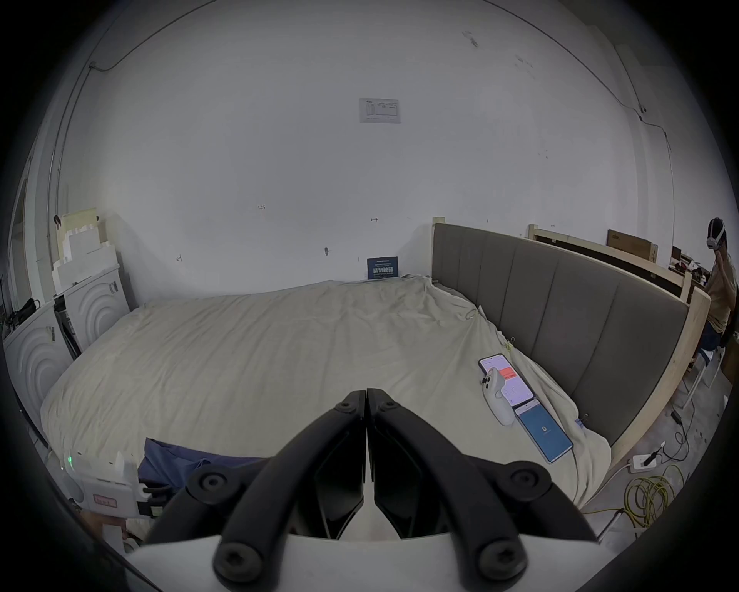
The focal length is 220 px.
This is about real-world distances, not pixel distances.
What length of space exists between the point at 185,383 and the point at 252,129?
124.2 centimetres

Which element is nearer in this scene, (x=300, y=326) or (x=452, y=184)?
(x=300, y=326)

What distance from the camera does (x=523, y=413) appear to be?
0.340m

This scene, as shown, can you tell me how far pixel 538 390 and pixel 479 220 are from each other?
1.145m

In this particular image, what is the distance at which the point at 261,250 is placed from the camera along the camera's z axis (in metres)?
1.120

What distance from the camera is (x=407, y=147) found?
1.019 metres

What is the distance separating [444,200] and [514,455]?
4.066 feet

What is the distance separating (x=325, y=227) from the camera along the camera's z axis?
1133 millimetres

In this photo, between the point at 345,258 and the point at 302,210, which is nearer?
the point at 302,210

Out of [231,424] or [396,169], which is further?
[396,169]

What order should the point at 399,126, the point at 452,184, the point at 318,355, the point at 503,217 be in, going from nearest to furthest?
1. the point at 318,355
2. the point at 399,126
3. the point at 452,184
4. the point at 503,217

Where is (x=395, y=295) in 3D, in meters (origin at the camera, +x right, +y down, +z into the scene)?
(0.112, -0.005, 0.958)

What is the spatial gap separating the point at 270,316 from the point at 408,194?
94.6 centimetres

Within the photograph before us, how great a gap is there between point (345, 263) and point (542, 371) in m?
1.056

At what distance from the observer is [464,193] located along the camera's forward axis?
1151 mm

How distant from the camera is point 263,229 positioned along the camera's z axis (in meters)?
1.081

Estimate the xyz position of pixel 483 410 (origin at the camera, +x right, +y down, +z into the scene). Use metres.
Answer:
(0.239, 0.240, 0.382)

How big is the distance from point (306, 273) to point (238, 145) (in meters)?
0.862

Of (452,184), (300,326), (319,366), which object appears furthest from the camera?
(452,184)

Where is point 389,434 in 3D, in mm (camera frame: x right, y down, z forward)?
(7, 52, 72)

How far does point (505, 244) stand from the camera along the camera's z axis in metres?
0.563

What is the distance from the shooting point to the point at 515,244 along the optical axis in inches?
20.51

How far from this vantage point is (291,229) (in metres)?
1.109
